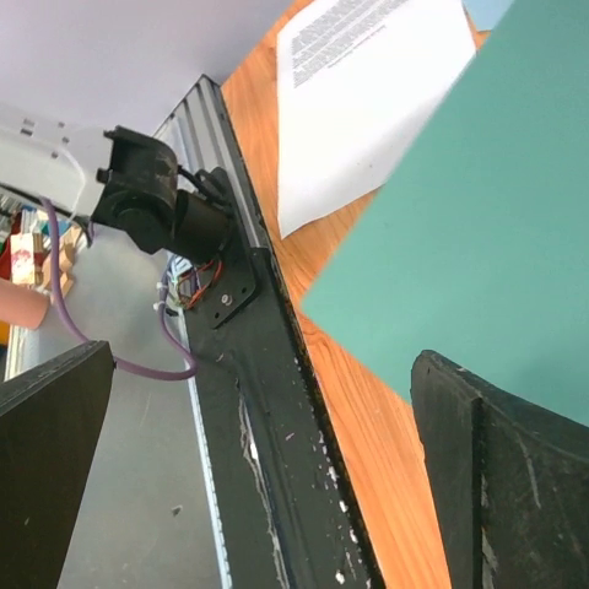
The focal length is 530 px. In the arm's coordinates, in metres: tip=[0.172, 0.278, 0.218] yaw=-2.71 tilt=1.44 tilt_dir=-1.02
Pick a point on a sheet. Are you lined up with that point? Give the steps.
Sheet: pixel (373, 54)
Where the gripper would land, going straight down: (528, 466)
Error right in the image ≈ -0.051 m
Error up in the image ≈ 0.376 m
Image right, in the arm's axes = (cos(yaw), sin(yaw)) = (cos(-2.71), sin(-2.71)) = (-0.908, -0.418)
Image up, in the arm's axes = (-sin(yaw), cos(yaw)) = (0.418, -0.908)
Move = error right × image right + error up × image up = -0.051 × (-0.908, -0.418) + 0.376 × (0.418, -0.908) = (0.203, -0.320) m
Target = tip + move = (0.172, 0.278) + (0.203, -0.320) = (0.375, -0.042) m
Distance to move = √(0.203² + (-0.320)²) = 0.379 m
Lined up (within 0.02 m)? 0.379 ≥ 0.02, so no
